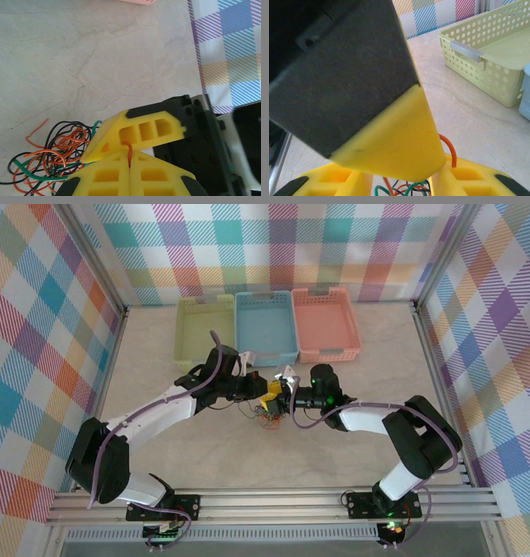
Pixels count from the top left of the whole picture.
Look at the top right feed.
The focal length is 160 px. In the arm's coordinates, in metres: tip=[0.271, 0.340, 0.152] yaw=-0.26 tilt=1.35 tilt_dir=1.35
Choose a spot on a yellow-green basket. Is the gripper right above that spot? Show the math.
Yellow-green basket: at (489, 61)
Spot straight below the gripper: (400, 159)
Gap right in the image ≈ 0.131 m
Gap up in the image ≈ 0.172 m
Image right, in the arm's axes = (cos(yaw), sin(yaw)) = (cos(-0.26), sin(-0.26)) = (0.966, -0.257)
Image up, in the arm's axes = (-sin(yaw), cos(yaw)) = (0.257, 0.966)
Move = gap right * image right + gap up * image up = 0.131 * (0.966, -0.257) + 0.172 * (0.257, 0.966) = (0.171, 0.132) m
New position = tip + move = (0.271, 0.340) + (0.171, 0.132) = (0.442, 0.472) m
Distance to move = sqrt(0.171^2 + 0.132^2) = 0.216 m
Lined up (within 0.02 m)? 0.216 >= 0.02, so no
